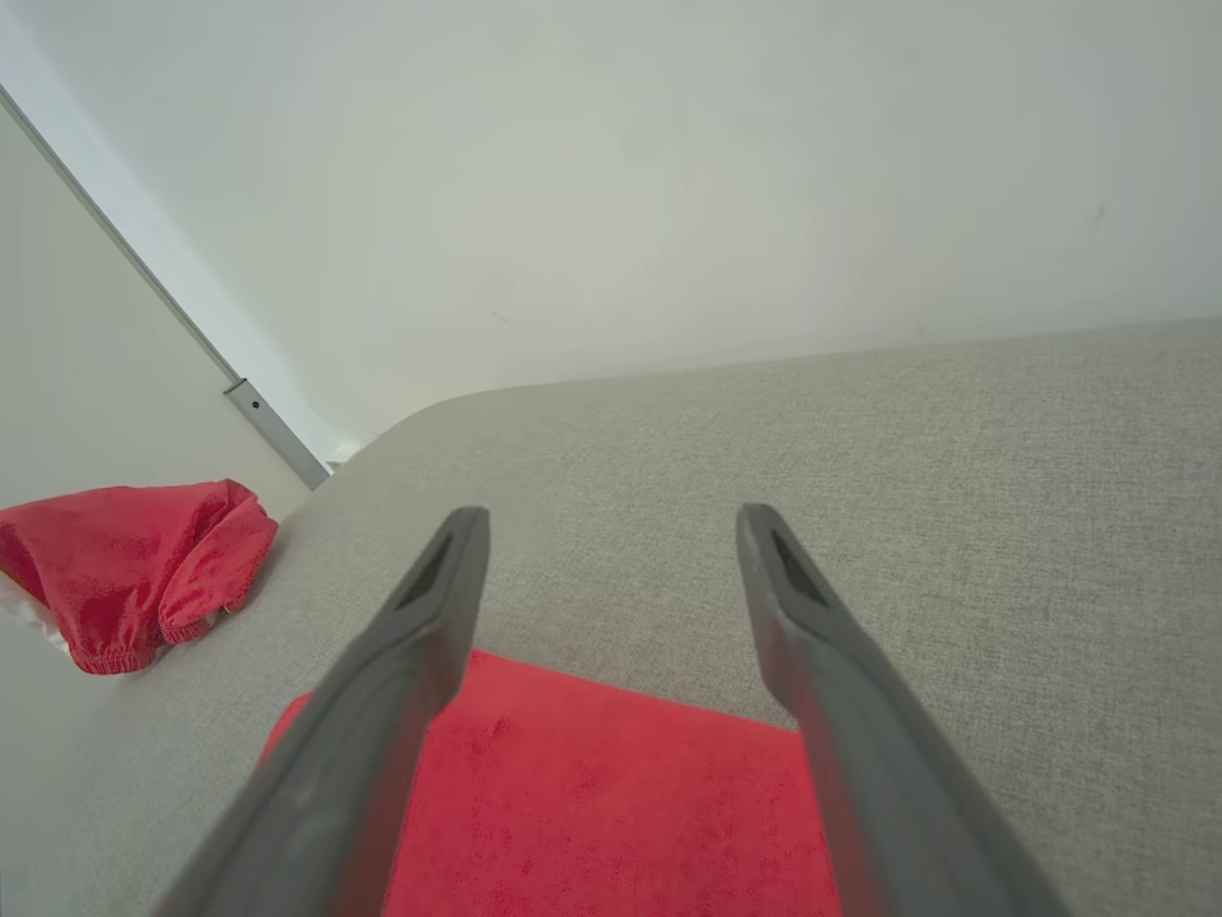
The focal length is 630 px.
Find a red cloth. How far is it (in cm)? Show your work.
Location: (134, 558)
Edges: (109, 488), (145, 665)
Span in the image = √((145 - 109)² + (665 - 488)²) = 181 px
Actual span ≈ 12.5 cm
Distance = focal length · actual span / span in the image = 630 · 12.5 / 181 = 43.5 cm
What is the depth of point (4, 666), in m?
0.754
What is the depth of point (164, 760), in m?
0.316
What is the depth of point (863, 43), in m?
0.367
